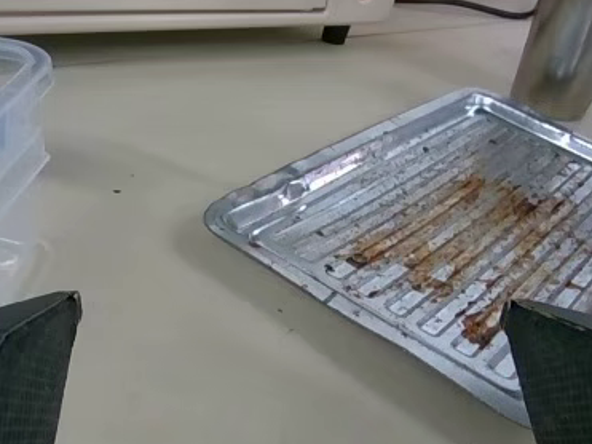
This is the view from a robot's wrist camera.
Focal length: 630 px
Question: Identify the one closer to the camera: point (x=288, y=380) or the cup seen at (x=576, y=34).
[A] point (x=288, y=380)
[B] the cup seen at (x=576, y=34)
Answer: A

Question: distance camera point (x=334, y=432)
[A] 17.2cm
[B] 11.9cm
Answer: A

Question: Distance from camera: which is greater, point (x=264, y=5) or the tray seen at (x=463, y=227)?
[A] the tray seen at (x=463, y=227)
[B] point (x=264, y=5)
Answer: B

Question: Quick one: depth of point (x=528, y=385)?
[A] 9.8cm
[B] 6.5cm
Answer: A

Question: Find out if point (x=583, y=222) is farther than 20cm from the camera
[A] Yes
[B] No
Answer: A

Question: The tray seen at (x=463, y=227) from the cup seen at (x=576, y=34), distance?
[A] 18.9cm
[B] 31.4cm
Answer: A

